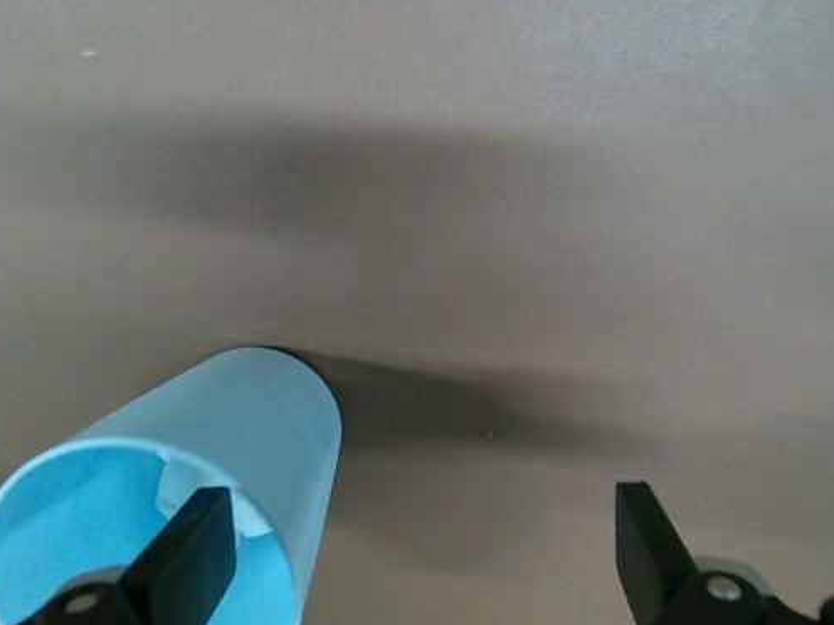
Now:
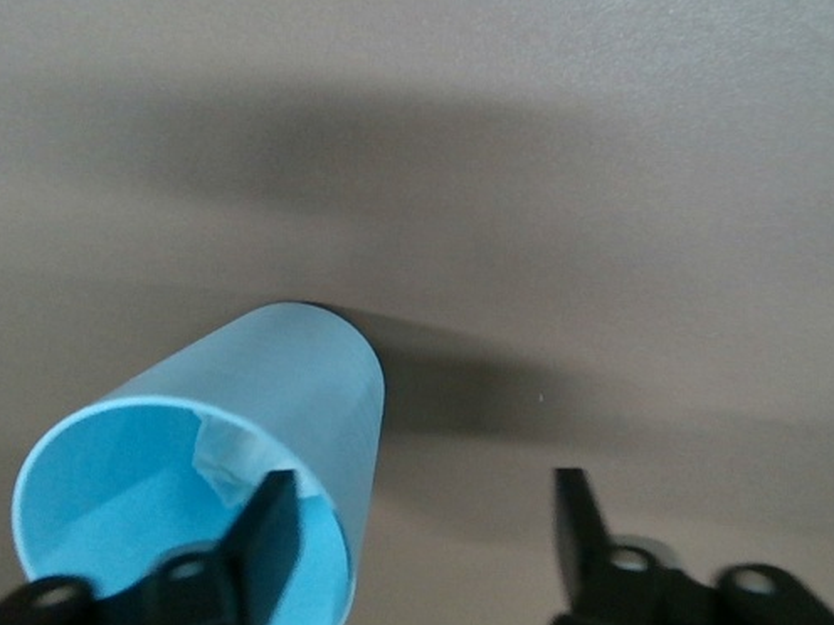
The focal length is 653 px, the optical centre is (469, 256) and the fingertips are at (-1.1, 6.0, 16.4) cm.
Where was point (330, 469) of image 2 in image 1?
[282, 509]
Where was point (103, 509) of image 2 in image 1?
[66, 550]
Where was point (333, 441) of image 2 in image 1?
[287, 483]
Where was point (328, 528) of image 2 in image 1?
[277, 566]
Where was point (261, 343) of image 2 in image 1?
[222, 386]
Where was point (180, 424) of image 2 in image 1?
[144, 465]
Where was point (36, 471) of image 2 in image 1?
[0, 514]
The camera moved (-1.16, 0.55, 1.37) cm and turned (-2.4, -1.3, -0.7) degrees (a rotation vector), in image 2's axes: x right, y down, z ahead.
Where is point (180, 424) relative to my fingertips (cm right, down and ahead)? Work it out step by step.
In image 1: (144, 465)
Lens distortion: small, but the shift is too small to rely on once the turn is undone
Estimated depth ≈ 20.2 cm
Right of the camera = (x − centre x) × depth ÷ focal length = (180 − 469) × 20.2 ÷ 653 = -8.9 cm
Down from the camera = (y − centre y) × depth ÷ focal length = (424 − 256) × 20.2 ÷ 653 = 5.2 cm
From the fingertips = (right, down, depth) − fingertips = (-8.9, 5.2, 20.2) − (-1.1, 6.0, 16.4) = (-7.8, -0.8, 3.8) cm
Would the fingertips close on that exact spot? no
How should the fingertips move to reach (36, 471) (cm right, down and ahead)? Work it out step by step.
In image 1: (0, 514)
Lens distortion: small
Without the rotation = (0, 514) rotated by (2.4, 1.3, 0.7) degrees = (26, 474)
Disparity in x = 26 − 36 = -10 px
Pixels from centre = 26 − 469 = -443 px
Depth = (focal length × move right − pixels from centre × move ahead) ÷ disparity = (653 × (-1.16) − (-443) × 1.37) ÷ (-10) = (-757.48 − (-606.91)) ÷ (-10) = -150.57 ÷ (-10) = 15.1 cm
Right of the camera ≈ -10.2 cm
Down from the camera ≈ 5.0 cm
From the fingertips = (right, down, depth) − fingertips = (-10.2, 5.0, 15.1) − (-1.1, 6.0, 16.4) = (-9.1, -1.0, -1.3) cm
Would the fingertips close on that exact spot? no
